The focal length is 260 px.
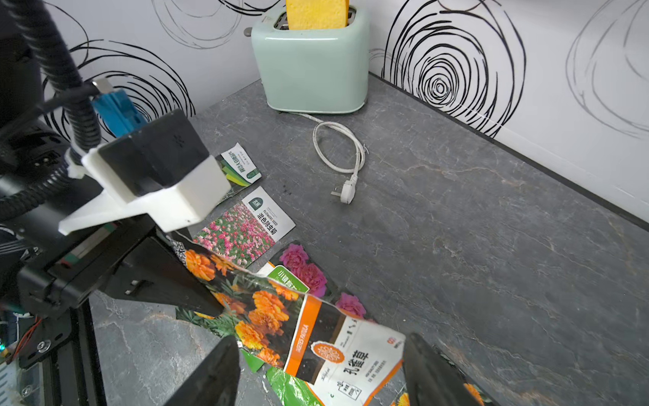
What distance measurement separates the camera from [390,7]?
0.563 metres

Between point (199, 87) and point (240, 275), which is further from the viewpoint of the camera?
point (199, 87)

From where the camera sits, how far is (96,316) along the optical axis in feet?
1.278

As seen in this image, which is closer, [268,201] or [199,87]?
[268,201]

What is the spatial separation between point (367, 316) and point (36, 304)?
315 mm

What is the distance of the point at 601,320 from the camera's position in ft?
1.045

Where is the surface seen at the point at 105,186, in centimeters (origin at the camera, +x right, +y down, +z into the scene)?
(-9.9, -0.7, 11.4)

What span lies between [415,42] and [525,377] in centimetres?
57.6

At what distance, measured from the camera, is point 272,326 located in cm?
18.6

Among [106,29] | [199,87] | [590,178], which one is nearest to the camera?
[590,178]

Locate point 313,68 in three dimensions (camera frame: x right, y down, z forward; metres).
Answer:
(-0.021, -0.240, 0.484)

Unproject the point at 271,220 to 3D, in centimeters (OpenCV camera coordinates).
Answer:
(-9.3, 2.8, 44.3)

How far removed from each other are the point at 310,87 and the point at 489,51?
32.8 centimetres

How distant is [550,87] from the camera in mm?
410

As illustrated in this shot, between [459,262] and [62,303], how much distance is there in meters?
0.416

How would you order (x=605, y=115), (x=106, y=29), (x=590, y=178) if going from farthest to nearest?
1. (x=106, y=29)
2. (x=590, y=178)
3. (x=605, y=115)

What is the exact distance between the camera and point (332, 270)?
0.388m

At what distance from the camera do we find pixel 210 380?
0.072 metres

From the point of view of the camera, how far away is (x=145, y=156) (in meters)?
0.104

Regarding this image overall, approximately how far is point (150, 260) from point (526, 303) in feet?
1.382

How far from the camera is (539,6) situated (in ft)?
1.220

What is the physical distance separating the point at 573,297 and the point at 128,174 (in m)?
0.482

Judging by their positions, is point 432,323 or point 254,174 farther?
point 254,174
